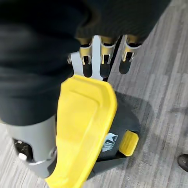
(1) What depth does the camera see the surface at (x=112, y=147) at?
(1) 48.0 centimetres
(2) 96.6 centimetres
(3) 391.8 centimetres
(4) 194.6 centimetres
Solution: 1
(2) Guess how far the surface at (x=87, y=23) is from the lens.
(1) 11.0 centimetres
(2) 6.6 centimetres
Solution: 2
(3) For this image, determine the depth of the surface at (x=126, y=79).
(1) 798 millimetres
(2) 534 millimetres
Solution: 1
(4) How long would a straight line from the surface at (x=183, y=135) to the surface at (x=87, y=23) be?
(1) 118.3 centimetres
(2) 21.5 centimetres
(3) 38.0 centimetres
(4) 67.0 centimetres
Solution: 4
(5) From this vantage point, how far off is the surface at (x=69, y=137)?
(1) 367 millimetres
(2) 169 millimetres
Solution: 1
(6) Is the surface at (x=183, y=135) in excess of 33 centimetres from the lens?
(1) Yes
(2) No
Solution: 1
